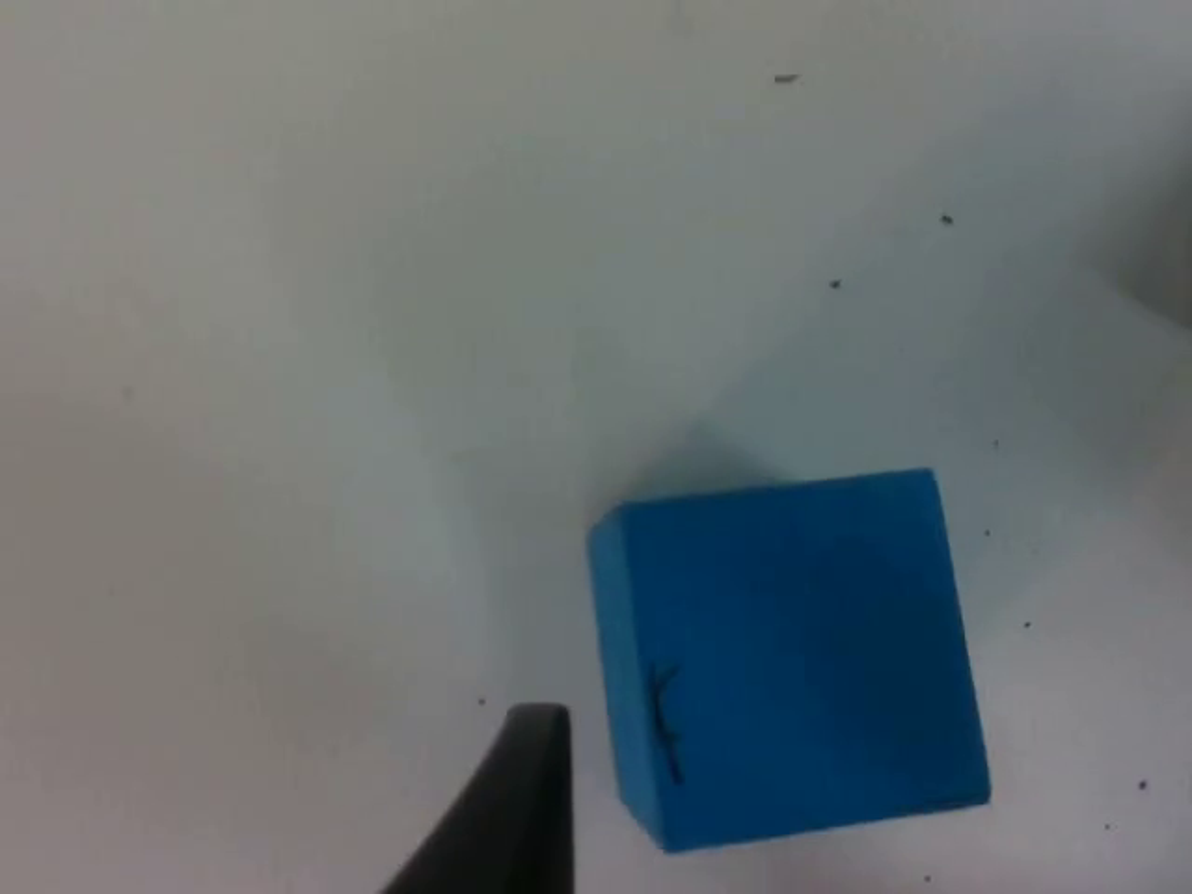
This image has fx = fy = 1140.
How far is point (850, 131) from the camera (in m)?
0.23
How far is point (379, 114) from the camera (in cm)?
22.7
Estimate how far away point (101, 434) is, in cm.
21.2
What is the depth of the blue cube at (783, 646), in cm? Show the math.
Real span ≈ 4.9 cm
Opposite edges: (761, 488), (810, 831)
Span in pixels = √((810 - 761)² + (831 - 488)²) = 346 px
Distance from the camera = focal length × real span / span in pixels = 1140 × 4.9 / 346 = 16.1 cm
